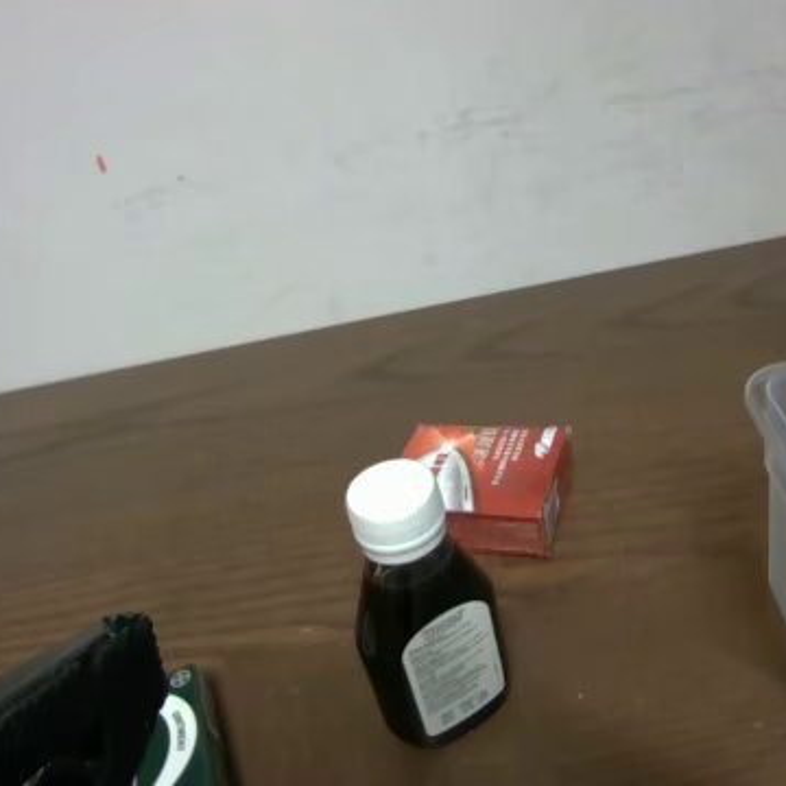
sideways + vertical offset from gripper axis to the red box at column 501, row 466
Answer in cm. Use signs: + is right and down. 1.1, 11.3
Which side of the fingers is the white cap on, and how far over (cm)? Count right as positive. -2.6
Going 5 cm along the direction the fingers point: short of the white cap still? yes
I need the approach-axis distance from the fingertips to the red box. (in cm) 22.8
